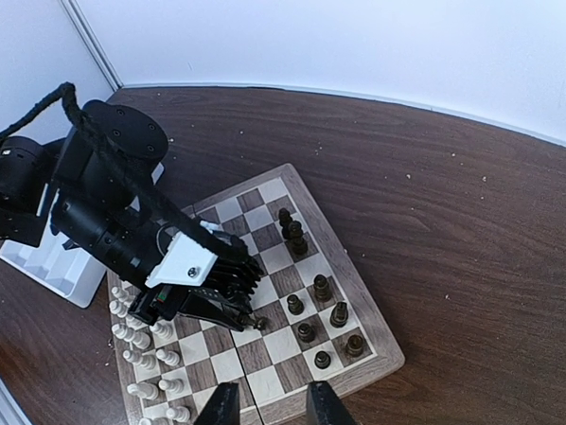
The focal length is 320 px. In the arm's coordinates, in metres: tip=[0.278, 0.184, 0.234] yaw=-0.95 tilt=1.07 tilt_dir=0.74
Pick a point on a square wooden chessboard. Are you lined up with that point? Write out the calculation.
Square wooden chessboard: pixel (268, 362)
Spot straight below the gripper: (324, 417)
Error right in the image ≈ -0.049 m
Error up in the image ≈ 0.056 m
Image right, in the arm's axes = (cos(yaw), sin(yaw)) = (cos(-0.95), sin(-0.95)) = (0.582, -0.813)
Image up, in the arm's axes = (-sin(yaw), cos(yaw)) = (0.813, 0.582)
Move = error right · image right + error up · image up = -0.049 · (0.582, -0.813) + 0.056 · (0.813, 0.582) = (0.017, 0.072) m
Target = tip + move = (0.278, 0.184) + (0.017, 0.072) = (0.295, 0.256) m
Length of the move = √(0.017² + 0.072²) = 0.074 m
Lined up (within 0.02 m)? 0.074 ≥ 0.02, so no
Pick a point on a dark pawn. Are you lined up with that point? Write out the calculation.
Dark pawn: pixel (340, 314)
Spot straight below the gripper: (324, 417)
Error right in the image ≈ 0.024 m
Error up in the image ≈ 0.085 m
Image right, in the arm's axes = (cos(yaw), sin(yaw)) = (cos(-0.95), sin(-0.95)) = (0.582, -0.813)
Image up, in the arm's axes = (-sin(yaw), cos(yaw)) = (0.813, 0.582)
Move = error right · image right + error up · image up = 0.024 · (0.582, -0.813) + 0.085 · (0.813, 0.582) = (0.083, 0.030) m
Target = tip + move = (0.278, 0.184) + (0.083, 0.030) = (0.361, 0.214) m
Length of the move = √(0.083² + 0.030²) = 0.088 m
Lined up (within 0.02 m)? 0.088 ≥ 0.02, so no
